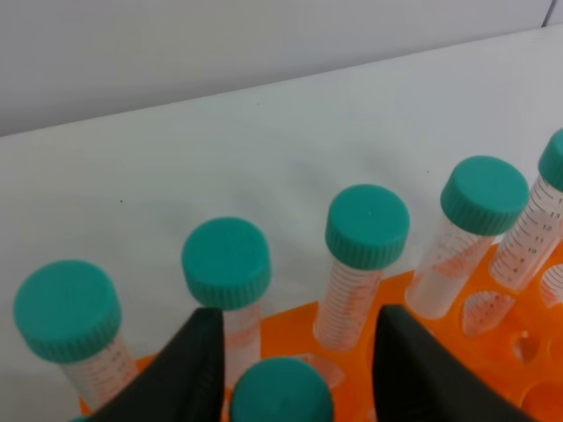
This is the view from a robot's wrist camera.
front-most of point (192, 374), point (276, 181): point (192, 374)
point (127, 389) depth (centimetres): 9
point (404, 327) or point (177, 110) farther away: point (177, 110)
depth to point (116, 210) (centimetres): 27
point (481, 324) z distance from camera (centimetres): 22
real distance point (481, 324) to point (404, 327) (centimetres): 13
point-to-point distance point (177, 110)–point (276, 181) (centimetres): 8
